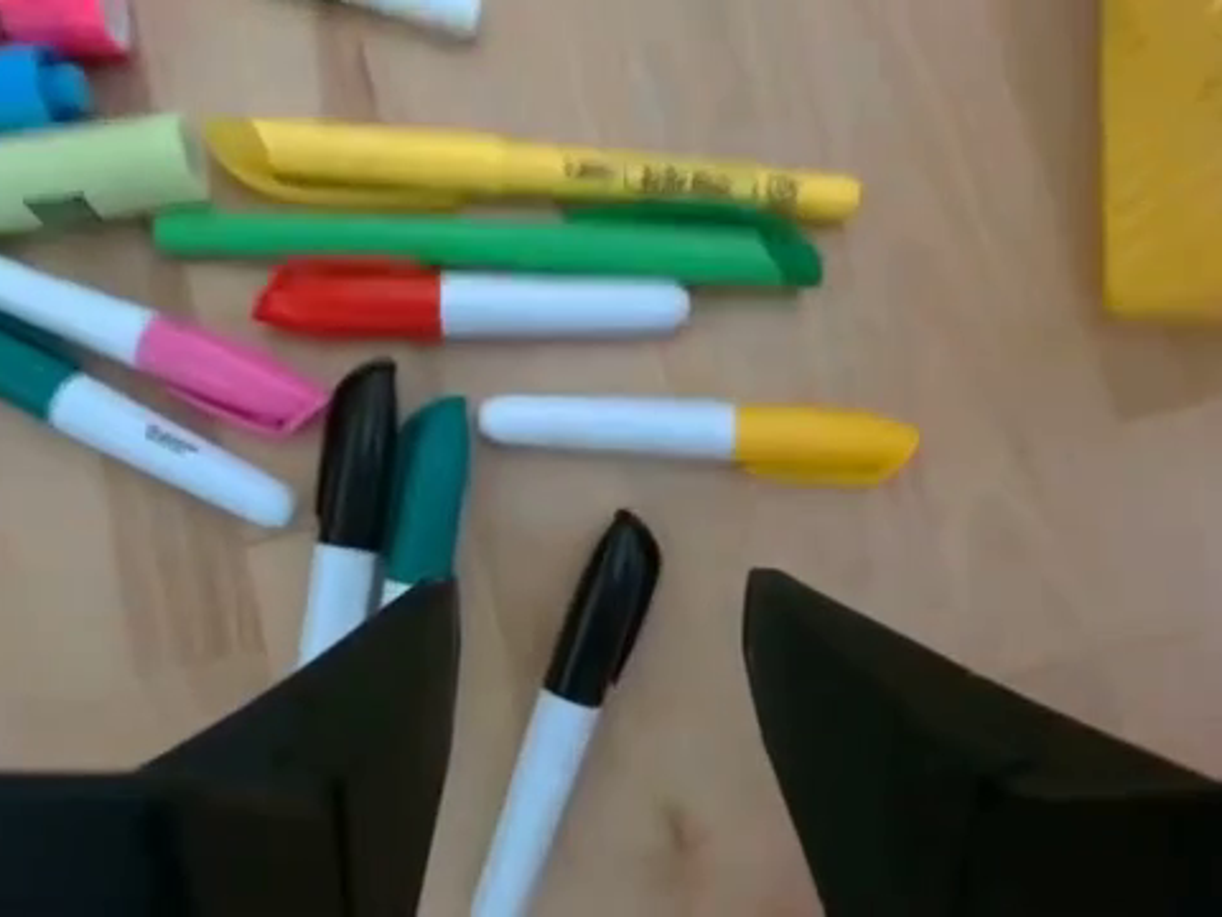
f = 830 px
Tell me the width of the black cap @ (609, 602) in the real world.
14mm
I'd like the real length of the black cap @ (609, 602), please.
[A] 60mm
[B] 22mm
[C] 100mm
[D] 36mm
[D]
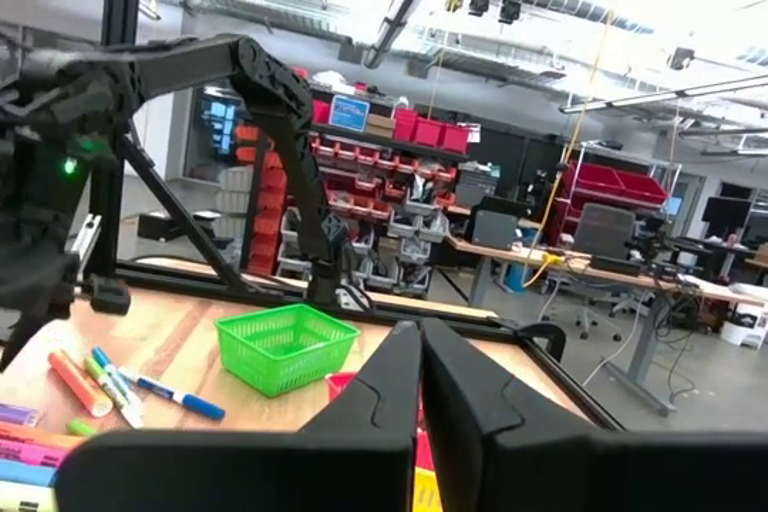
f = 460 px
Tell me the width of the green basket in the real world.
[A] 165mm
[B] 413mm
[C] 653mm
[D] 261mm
[A]
